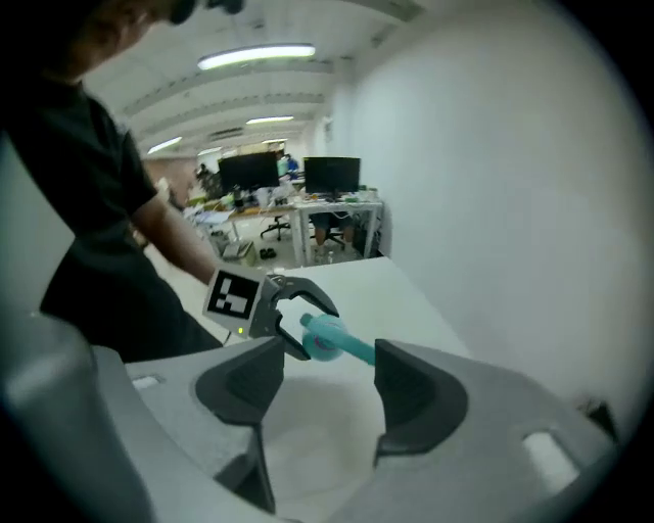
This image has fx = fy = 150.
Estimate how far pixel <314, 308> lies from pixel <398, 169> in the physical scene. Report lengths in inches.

60.8 in

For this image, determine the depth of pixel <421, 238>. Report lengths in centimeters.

124.4 cm

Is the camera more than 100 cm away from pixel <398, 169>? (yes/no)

Yes

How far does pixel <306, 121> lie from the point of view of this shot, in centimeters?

420.3 cm

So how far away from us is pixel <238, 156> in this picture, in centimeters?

119.3 cm

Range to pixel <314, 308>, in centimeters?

45.1 cm

